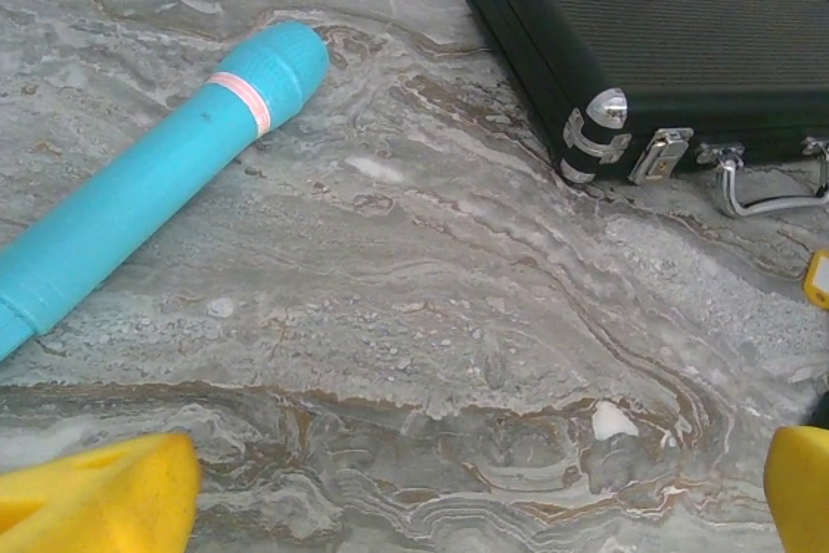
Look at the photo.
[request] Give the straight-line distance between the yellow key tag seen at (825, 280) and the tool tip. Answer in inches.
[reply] Close to 13.1 inches.
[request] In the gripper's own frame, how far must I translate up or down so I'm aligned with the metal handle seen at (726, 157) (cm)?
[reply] It's 3.2 centimetres down.
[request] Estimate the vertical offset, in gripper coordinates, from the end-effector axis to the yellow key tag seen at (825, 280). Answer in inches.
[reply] The gripper should go 3.8 inches down.
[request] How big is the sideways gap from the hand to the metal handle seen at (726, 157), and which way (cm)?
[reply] It's 15.3 centimetres right.
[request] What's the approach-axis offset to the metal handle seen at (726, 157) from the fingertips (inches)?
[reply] Roughly 10.9 inches ahead of the tips.
